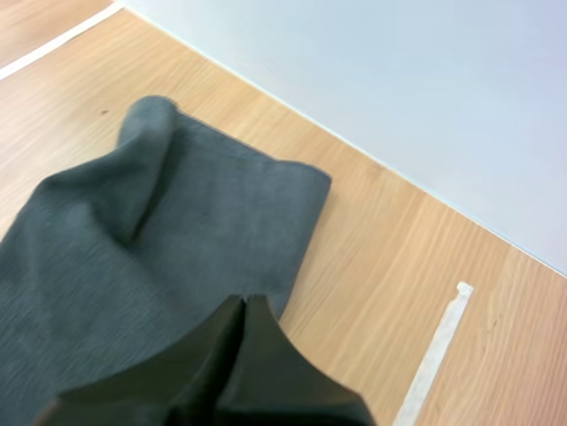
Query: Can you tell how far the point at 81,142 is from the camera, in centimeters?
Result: 29.4 centimeters
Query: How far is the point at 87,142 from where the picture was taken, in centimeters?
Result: 29.4 centimeters
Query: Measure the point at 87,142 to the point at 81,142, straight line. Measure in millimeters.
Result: 4 millimeters
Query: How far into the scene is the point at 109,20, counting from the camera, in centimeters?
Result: 36.3 centimeters
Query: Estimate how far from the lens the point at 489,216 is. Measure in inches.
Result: 11.2 inches
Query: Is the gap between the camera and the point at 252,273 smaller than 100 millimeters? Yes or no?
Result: No
